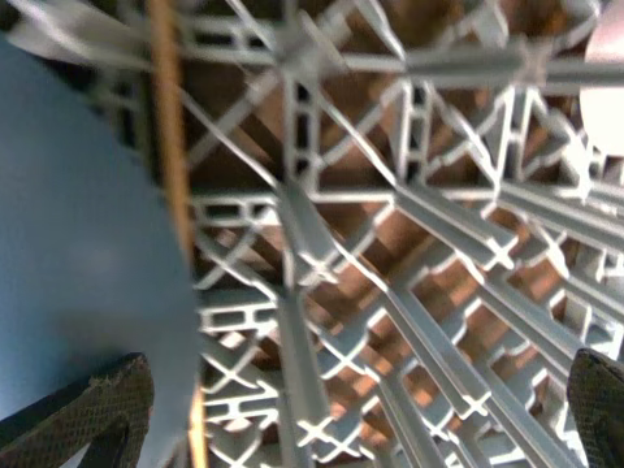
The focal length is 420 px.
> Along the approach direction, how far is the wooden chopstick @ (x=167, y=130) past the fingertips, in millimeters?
Close to 85 millimeters.
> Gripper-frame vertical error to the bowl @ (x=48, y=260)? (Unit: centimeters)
In the gripper's frame, the vertical correction needed to align with the bowl @ (x=48, y=260) is 2.9 centimeters up.
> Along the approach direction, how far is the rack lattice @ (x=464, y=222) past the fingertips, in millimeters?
Close to 56 millimeters.
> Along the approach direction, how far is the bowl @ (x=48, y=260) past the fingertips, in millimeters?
Close to 6 millimeters.
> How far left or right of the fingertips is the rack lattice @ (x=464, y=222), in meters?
From here, 0.036 meters to the right.
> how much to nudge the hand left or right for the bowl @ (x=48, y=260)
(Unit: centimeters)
Roughly 6.5 centimeters to the left for the bowl @ (x=48, y=260).
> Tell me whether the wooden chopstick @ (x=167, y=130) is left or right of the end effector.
Confirmed: left.
